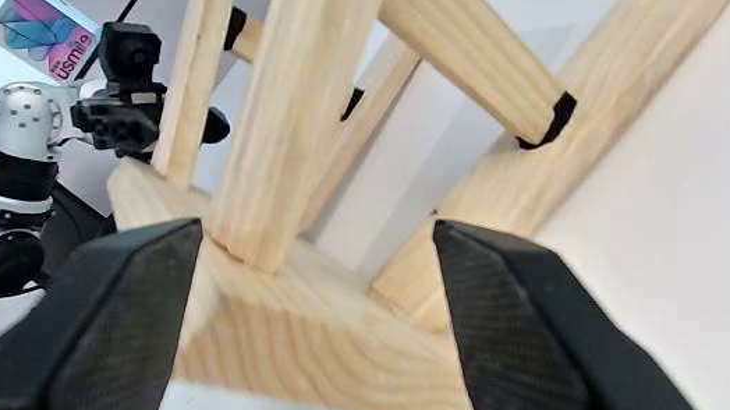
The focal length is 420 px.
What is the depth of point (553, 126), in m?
0.186
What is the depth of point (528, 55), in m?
0.169
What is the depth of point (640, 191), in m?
0.174
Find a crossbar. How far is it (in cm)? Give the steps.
Position in the image: (467, 31)
Opposite edges: (440, 71), (497, 14)
Span in pixels = sqrt((497 - 440)**2 + (71 - 14)**2) = 81 px
Actual span ~ 2.9 cm
Depth = focal length * actual span / span in pixels = 420 * 2.9 / 81 = 15.0 cm
